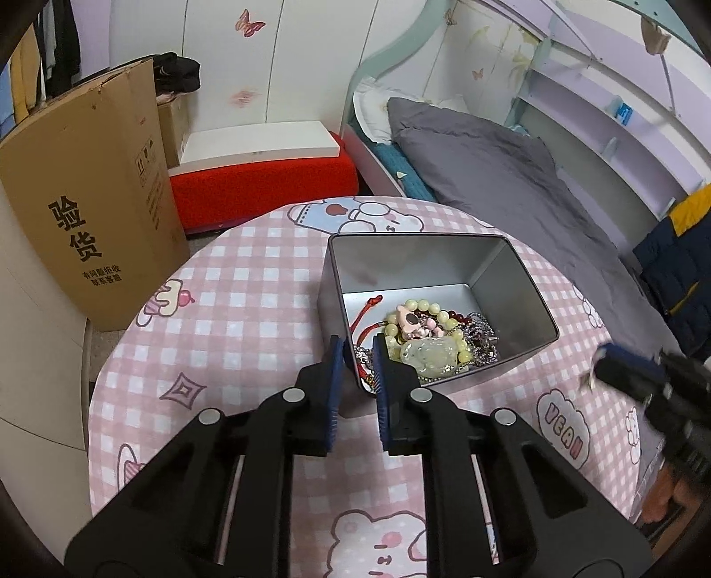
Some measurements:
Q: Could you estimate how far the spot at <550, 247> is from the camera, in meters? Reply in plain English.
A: About 0.699 metres.
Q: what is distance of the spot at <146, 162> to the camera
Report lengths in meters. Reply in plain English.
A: The spot at <146, 162> sits about 0.507 metres away.
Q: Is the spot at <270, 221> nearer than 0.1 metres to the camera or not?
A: no
